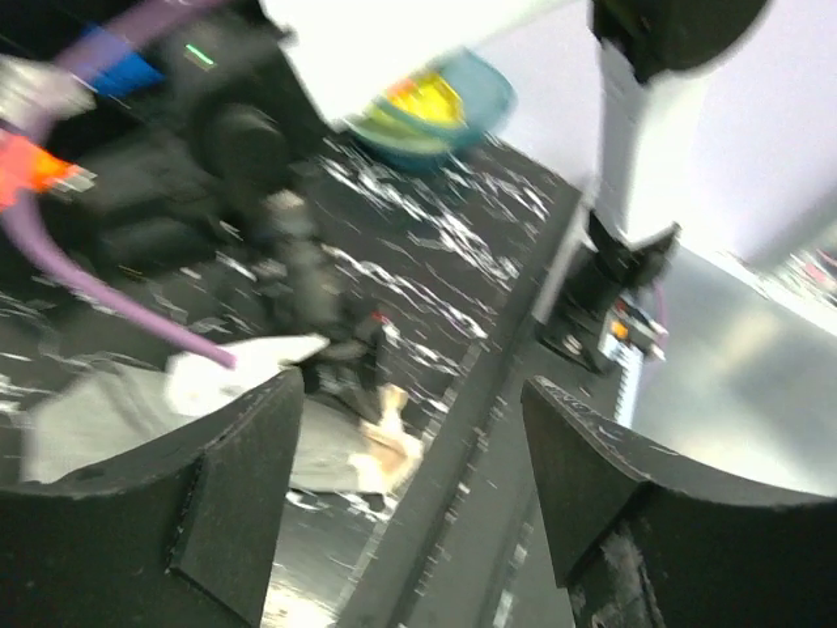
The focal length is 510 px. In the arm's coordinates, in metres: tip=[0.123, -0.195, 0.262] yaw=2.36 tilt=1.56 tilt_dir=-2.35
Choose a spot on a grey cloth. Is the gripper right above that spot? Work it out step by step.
Grey cloth: pixel (114, 408)
Spot straight below the gripper: (296, 581)
Error right in the image ≈ -0.147 m
Error up in the image ≈ 0.100 m
Image right, in the arm's axes = (cos(yaw), sin(yaw)) = (cos(2.36), sin(2.36)) = (-0.710, 0.704)
Image up, in the arm's axes = (-sin(yaw), cos(yaw)) = (-0.704, -0.710)
Move = error right × image right + error up × image up = -0.147 × (-0.710, 0.704) + 0.100 × (-0.704, -0.710) = (0.034, -0.174) m
Target = tip + move = (0.123, -0.195) + (0.034, -0.174) = (0.157, -0.369) m
Distance to move = √(0.034² + (-0.174)²) = 0.177 m
Lined up (within 0.02 m)? 0.177 ≥ 0.02, so no
